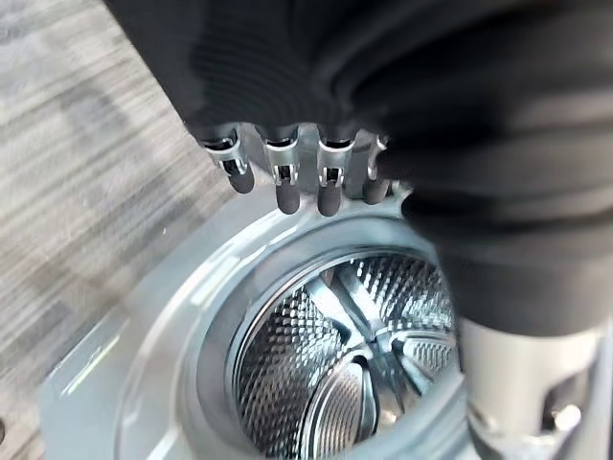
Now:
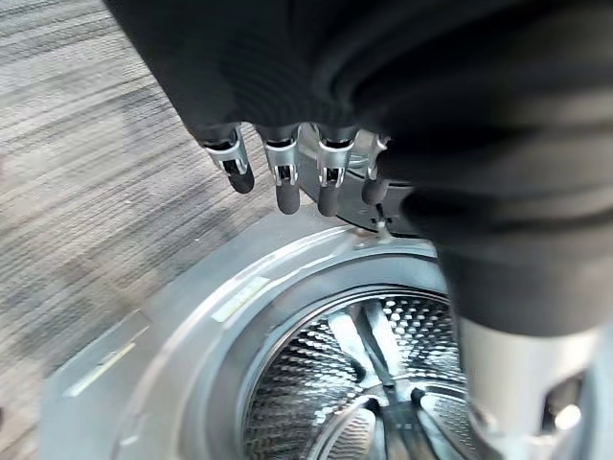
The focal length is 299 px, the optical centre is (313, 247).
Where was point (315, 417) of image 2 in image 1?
[309, 379]
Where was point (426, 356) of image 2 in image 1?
[402, 308]
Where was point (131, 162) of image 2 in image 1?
[81, 161]
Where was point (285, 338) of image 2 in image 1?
[264, 311]
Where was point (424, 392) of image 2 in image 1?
[404, 341]
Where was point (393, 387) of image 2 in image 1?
[375, 342]
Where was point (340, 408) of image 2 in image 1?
[330, 368]
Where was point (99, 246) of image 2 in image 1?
[64, 250]
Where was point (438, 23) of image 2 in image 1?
on the gripper
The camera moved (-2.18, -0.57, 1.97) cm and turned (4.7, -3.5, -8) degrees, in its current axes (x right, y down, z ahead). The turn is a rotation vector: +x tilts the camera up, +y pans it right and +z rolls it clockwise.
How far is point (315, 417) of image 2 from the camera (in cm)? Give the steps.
Match in image 1: (309, 379)
Lens distortion: small
With the camera's turn undone = (309, 379) rotated by (-4.7, 3.5, 8) degrees = (307, 409)
Shift in x = 307 - 315 = -8 px, too small to triangulate
Estimated depth ≈ 62.4 cm
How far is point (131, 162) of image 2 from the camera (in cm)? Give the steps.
Match in image 1: (81, 161)
Lens distortion: small
With the camera's turn undone = (81, 161) rotated by (-4.7, 3.5, 8) degrees = (125, 162)
Shift in x = 125 - 131 = -6 px, too small to triangulate
Estimated depth ≈ 46.9 cm
